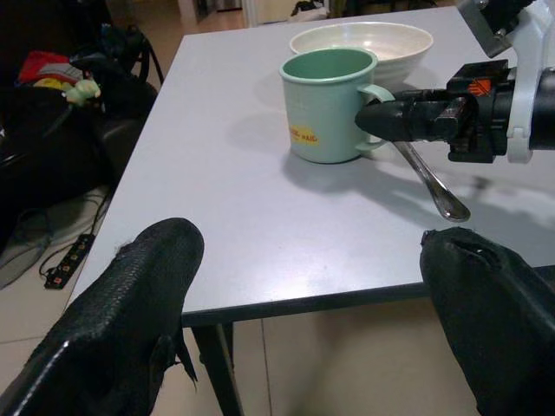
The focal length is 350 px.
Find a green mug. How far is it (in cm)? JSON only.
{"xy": [328, 86], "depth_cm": 26.9}
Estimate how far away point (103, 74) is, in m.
1.08
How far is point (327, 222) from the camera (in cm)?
27.0
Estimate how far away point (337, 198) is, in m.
0.29
